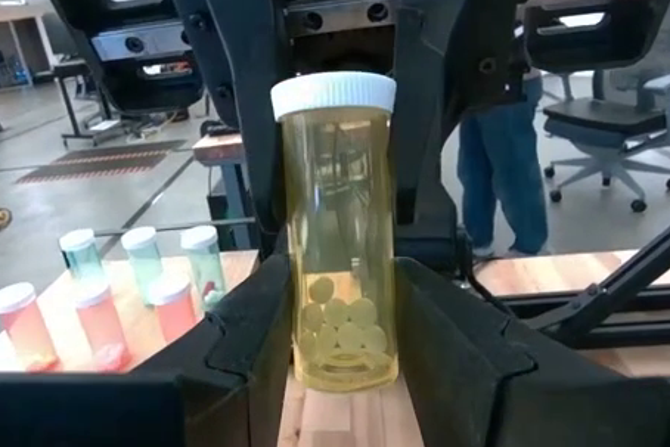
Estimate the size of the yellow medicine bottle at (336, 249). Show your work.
Actual size: about 6.5 cm
Edges: (333, 74), (339, 391)
Size in the image = sqrt((339 - 333)^2 + (391 - 74)^2) = 317 px
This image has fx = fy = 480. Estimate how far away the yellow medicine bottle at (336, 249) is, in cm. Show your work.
Depth = focal length * actual size / size in the image = 480 * 6.5 / 317 = 9.8 cm
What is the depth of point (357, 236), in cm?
9.9
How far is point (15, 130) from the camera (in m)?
5.125
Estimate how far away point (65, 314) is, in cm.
38.9
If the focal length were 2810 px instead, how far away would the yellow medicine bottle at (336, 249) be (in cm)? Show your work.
Depth = focal length * actual size / size in the image = 2810 * 6.5 / 317 = 57.6 cm
